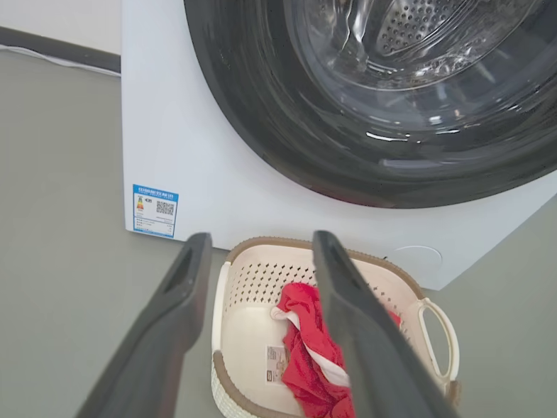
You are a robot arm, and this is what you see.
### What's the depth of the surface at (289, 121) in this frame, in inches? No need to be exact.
16 in

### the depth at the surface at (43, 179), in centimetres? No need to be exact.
65 cm

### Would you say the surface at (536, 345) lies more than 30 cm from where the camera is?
yes

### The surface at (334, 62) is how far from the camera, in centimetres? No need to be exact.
41 cm

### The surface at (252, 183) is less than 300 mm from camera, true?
no

